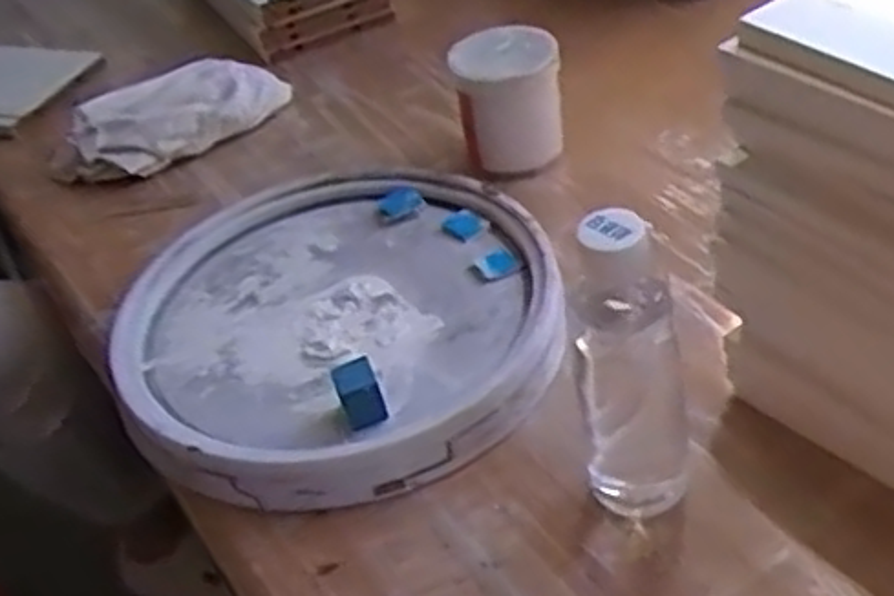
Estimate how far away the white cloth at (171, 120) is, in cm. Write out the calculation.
Opposite edges: (52, 173), (292, 86)
Real span ≈ 22.8 cm
Apparent span = √((292 − 52)² + (173 − 86)²) = 255 px
Focal length ≈ 1070 px
Distance from the camera = focal length × real span / apparent span = 1070 × 22.8 / 255 = 95.7 cm
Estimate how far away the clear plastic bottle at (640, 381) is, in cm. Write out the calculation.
Opposite edges: (611, 206), (647, 516)
Real span ≈ 15.7 cm
Apparent span = √((647 − 611)² + (516 − 206)²) = 312 px
Distance from the camera = focal length × real span / apparent span = 1070 × 15.7 / 312 = 53.8 cm
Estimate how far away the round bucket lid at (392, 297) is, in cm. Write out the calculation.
Opposite edges: (106, 348), (565, 345)
Real span ≈ 30.7 cm
Apparent span = √((565 − 106)² + (348 − 345)²) = 459 px
Distance from the camera = focal length × real span / apparent span = 1070 × 30.7 / 459 = 71.6 cm
